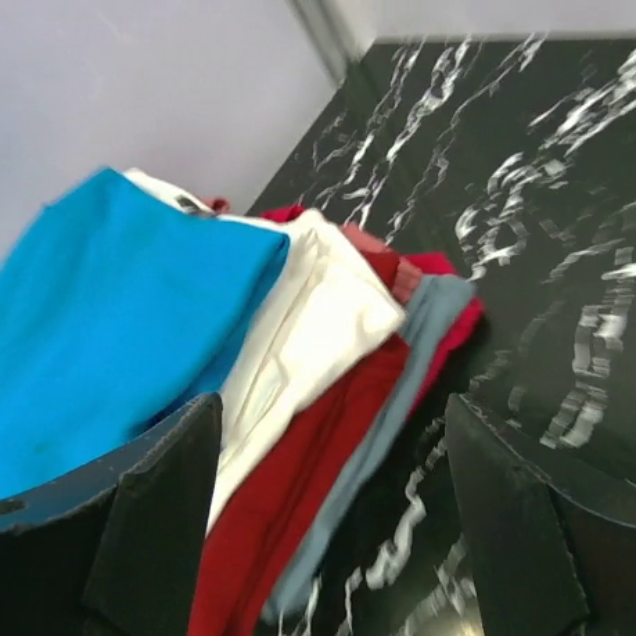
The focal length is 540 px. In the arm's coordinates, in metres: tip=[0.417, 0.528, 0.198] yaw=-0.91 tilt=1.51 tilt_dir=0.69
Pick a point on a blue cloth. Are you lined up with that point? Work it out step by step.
Blue cloth: pixel (118, 308)
Spot straight below the gripper: (487, 557)
Error right in the picture ≈ -0.141 m
Error up in the picture ≈ 0.109 m
Picture right, in the arm's axes = (cos(yaw), sin(yaw)) = (cos(-0.91), sin(-0.91)) = (0.614, -0.790)
Picture up, in the arm's axes = (-sin(yaw), cos(yaw)) = (0.790, 0.614)
Move = error right × picture right + error up × picture up = -0.141 × (0.614, -0.790) + 0.109 × (0.790, 0.614) = (0.000, 0.178) m
New position = tip + move = (0.417, 0.528) + (0.000, 0.178) = (0.417, 0.706) m
Length of the move = √(0.000² + 0.178²) = 0.178 m
Lined up (within 0.02 m)? 0.178 ≥ 0.02, so no
